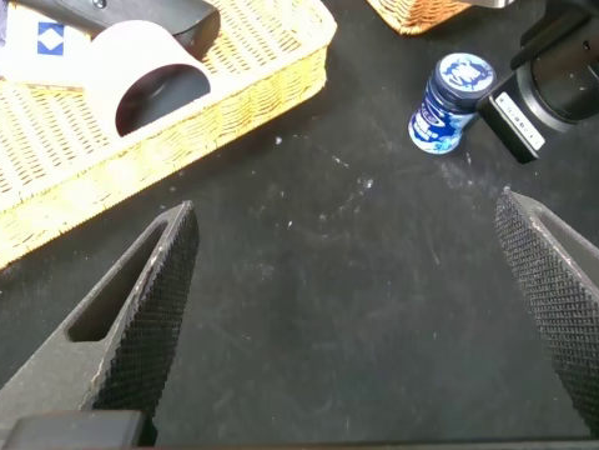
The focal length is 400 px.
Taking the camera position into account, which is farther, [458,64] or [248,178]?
[248,178]

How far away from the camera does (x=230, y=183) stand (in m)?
0.353

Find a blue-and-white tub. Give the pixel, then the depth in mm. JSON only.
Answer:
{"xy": [449, 103], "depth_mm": 311}

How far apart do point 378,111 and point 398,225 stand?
0.117m

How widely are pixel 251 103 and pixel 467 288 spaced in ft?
0.774

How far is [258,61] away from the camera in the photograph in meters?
0.388

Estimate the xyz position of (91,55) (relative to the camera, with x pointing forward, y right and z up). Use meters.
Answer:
(0.295, -0.150, 0.122)

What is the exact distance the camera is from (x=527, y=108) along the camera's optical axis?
0.241 meters

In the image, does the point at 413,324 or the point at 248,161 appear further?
the point at 248,161

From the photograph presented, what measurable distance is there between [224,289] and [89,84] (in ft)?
0.600

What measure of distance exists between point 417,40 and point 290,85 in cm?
16.7

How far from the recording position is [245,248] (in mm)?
334

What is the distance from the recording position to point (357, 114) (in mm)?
383

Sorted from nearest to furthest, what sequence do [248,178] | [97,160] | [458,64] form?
[97,160] → [458,64] → [248,178]

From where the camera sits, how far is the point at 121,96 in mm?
284

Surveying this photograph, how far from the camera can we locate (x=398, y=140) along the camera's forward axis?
37.5 centimetres

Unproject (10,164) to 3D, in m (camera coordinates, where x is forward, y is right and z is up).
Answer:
(0.343, -0.241, 0.051)

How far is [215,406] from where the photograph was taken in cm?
29.2
